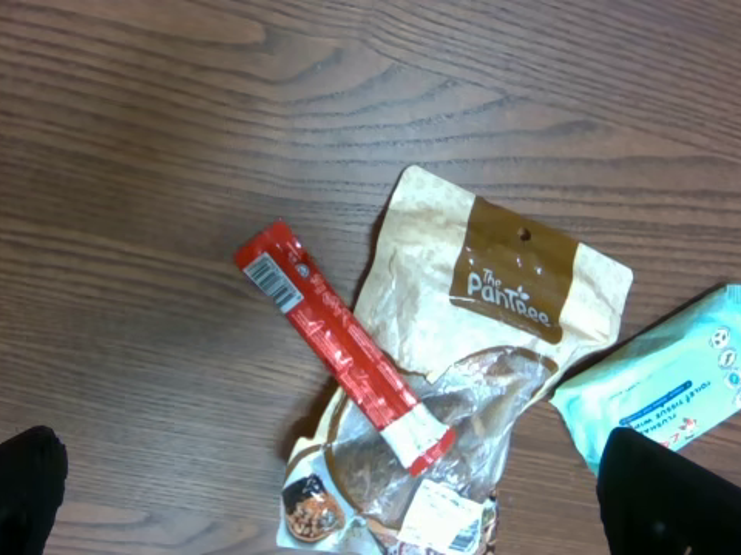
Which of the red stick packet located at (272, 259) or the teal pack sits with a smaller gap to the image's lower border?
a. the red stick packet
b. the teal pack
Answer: b
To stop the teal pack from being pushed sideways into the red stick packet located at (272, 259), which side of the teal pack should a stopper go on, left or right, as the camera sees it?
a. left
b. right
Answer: a
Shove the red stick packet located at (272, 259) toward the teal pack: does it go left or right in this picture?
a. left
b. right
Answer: b
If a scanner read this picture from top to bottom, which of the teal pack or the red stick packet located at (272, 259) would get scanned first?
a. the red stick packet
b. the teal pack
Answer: a
